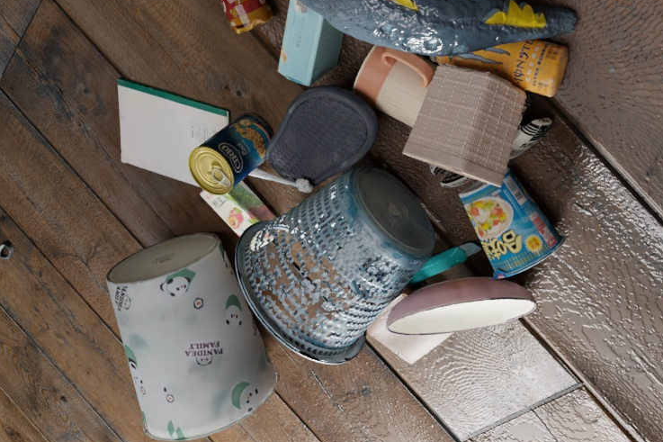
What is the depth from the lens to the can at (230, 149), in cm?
116.3
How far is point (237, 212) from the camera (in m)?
1.217
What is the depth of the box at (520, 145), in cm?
98.9
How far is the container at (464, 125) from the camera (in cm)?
91.4
